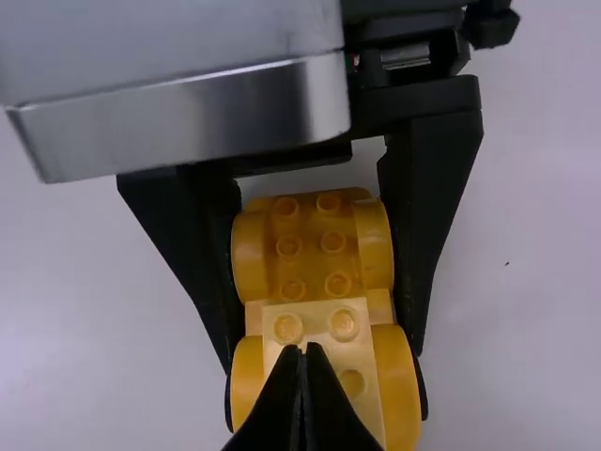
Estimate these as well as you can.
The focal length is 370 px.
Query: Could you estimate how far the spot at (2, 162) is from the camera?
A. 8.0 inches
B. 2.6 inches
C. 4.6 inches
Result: A
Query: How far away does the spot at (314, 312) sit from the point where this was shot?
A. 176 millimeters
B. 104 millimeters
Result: B
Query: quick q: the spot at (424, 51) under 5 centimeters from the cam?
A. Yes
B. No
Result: B
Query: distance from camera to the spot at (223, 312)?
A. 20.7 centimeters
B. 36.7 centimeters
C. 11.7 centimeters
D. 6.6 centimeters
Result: C
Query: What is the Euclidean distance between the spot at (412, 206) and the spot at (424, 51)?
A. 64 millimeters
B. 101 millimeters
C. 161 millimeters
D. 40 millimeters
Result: D
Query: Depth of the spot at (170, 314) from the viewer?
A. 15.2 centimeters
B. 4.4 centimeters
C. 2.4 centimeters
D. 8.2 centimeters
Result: A
